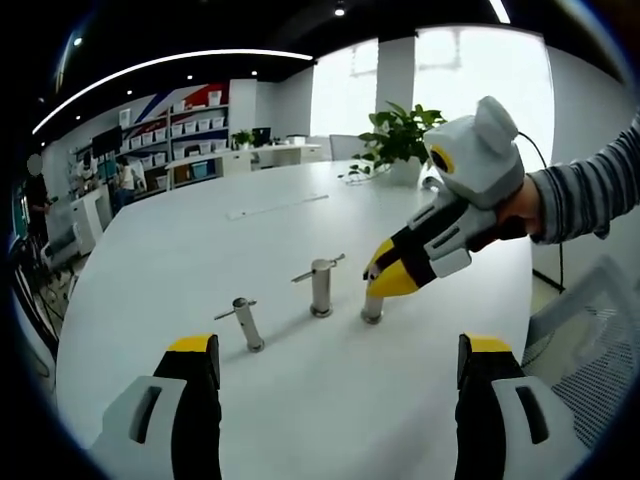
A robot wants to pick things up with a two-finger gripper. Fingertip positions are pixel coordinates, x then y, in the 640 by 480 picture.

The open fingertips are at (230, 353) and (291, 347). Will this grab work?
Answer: No

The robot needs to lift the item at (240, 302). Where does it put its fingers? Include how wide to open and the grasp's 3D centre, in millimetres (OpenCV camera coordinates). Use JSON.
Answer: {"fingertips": [[220, 328], [276, 323]], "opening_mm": 54, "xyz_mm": [-76, 72, 168]}

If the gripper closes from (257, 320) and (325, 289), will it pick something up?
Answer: No

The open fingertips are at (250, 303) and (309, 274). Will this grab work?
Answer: No

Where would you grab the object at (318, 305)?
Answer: [[274, 304], [343, 279]]

